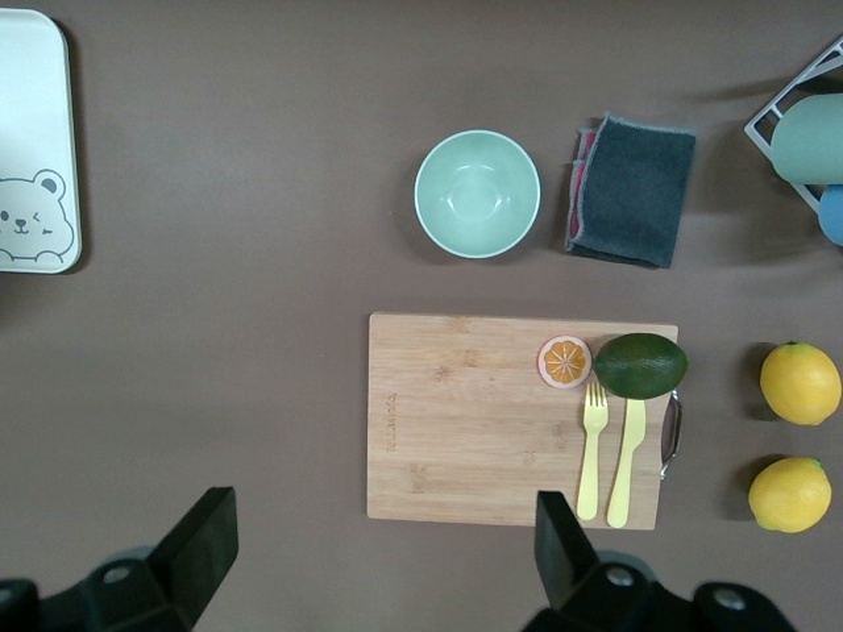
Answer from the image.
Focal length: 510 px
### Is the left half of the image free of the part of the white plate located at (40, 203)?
no

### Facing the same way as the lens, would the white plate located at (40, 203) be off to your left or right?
left

